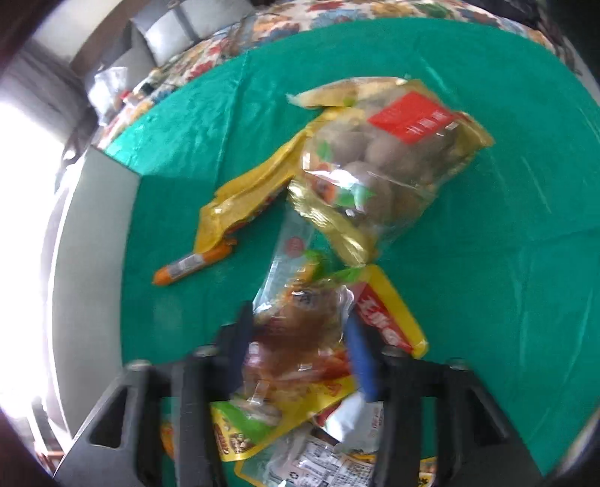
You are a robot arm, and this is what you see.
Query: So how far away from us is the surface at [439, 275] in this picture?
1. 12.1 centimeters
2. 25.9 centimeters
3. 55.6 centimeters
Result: 1
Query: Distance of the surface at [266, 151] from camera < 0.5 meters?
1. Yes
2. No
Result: 1
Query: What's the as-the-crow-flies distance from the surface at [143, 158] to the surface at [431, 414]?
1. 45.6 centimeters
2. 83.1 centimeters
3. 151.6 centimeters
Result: 1
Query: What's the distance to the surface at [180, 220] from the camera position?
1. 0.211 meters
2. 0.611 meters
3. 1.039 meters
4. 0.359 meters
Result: 1
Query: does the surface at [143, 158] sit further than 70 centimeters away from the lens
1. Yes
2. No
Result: 2
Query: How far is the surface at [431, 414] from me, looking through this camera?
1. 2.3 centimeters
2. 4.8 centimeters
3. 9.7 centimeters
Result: 3
